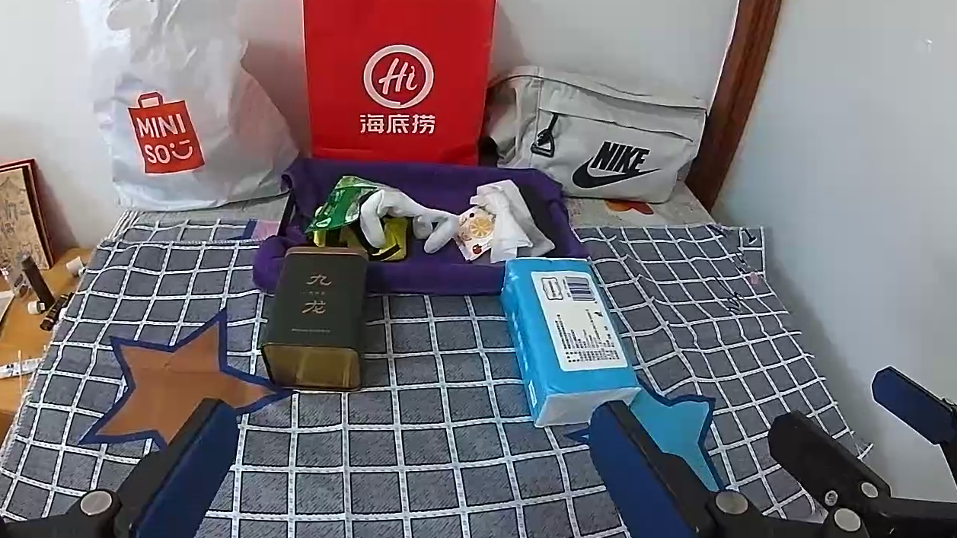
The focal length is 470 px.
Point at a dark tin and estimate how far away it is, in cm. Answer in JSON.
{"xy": [319, 323], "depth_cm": 37.1}
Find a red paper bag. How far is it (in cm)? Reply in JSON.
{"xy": [399, 68], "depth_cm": 53.0}
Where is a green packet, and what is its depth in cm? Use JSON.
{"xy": [342, 201], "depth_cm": 51.3}
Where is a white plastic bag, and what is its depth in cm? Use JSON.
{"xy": [170, 90], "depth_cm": 42.7}
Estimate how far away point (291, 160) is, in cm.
60.3
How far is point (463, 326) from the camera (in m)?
0.459
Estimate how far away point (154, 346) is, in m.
0.404
